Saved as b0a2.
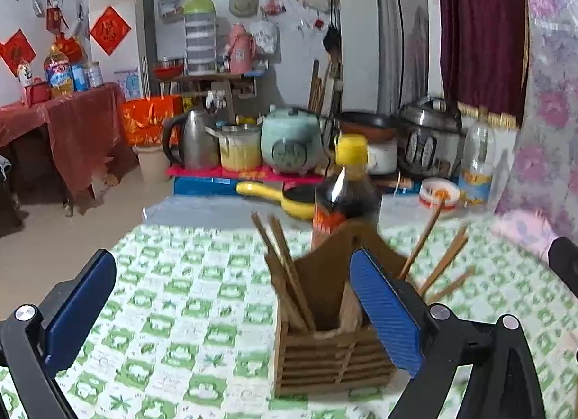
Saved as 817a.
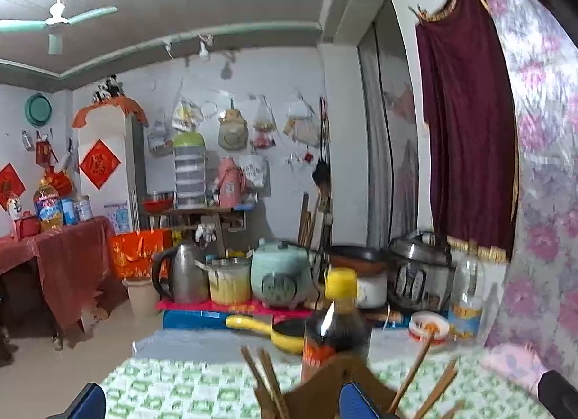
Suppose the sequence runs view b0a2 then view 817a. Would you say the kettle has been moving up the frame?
no
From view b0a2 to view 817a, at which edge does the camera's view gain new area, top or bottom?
top
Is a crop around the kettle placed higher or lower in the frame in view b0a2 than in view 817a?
higher
